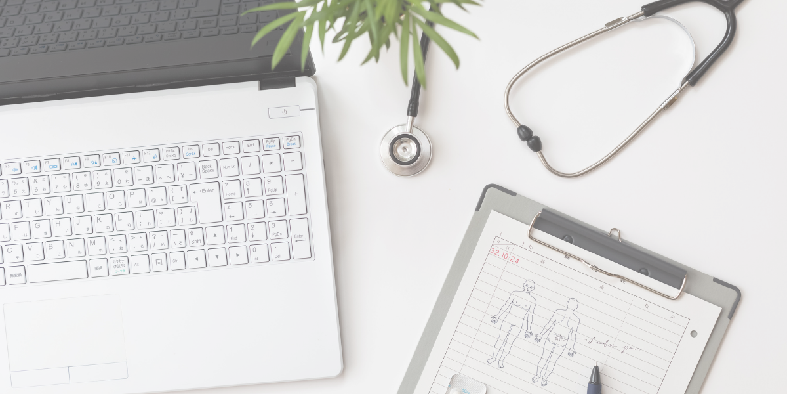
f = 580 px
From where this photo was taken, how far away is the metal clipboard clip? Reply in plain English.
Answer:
Depth: 48.0 centimetres.
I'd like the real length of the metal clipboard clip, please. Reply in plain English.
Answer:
around 13.9 centimetres
